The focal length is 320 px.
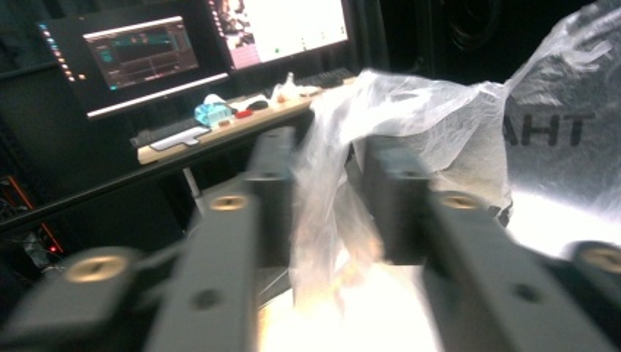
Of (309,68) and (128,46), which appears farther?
(309,68)

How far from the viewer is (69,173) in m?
1.575

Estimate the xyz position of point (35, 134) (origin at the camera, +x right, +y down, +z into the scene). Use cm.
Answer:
(-129.1, -19.7, 148.4)

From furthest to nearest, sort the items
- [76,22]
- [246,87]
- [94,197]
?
[246,87]
[76,22]
[94,197]

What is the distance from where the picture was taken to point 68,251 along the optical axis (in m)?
1.575

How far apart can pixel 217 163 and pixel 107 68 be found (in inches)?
23.82

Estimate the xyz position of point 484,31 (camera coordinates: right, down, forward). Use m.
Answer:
(0.669, -0.554, 1.207)

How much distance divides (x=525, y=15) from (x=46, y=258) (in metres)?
2.185

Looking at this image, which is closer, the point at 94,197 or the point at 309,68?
the point at 94,197

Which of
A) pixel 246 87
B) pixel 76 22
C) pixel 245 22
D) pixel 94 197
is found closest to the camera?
pixel 94 197

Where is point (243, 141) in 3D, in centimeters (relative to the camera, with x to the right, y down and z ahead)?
(-21.7, -11.4, 104.7)

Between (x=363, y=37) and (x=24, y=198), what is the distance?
1818mm

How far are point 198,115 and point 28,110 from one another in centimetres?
86.7

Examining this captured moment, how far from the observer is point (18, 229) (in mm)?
813

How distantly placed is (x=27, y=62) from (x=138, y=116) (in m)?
0.525

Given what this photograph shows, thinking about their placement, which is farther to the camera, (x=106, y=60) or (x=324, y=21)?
(x=324, y=21)

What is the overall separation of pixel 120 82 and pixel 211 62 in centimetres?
38.3

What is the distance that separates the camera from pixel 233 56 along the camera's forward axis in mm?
1466

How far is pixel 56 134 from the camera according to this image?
4.958ft

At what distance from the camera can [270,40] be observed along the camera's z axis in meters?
1.481

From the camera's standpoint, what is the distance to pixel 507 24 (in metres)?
1.132

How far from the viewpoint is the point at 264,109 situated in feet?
4.230

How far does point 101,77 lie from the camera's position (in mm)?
1253
